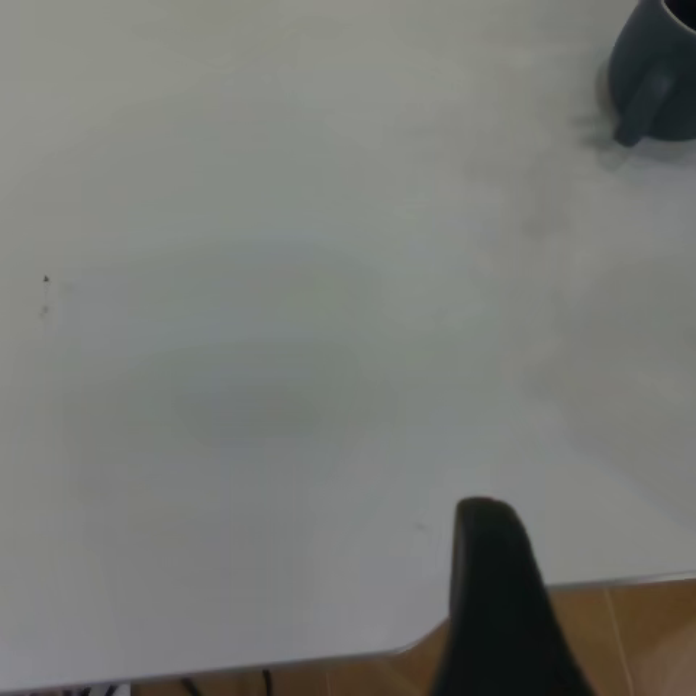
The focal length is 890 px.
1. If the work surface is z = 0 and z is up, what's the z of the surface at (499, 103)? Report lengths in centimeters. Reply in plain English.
Its height is 0.0 centimetres.
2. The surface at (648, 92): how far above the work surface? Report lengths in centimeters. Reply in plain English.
Its height is 5.3 centimetres.
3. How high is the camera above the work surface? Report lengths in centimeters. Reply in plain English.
The camera is at 46.8 centimetres.
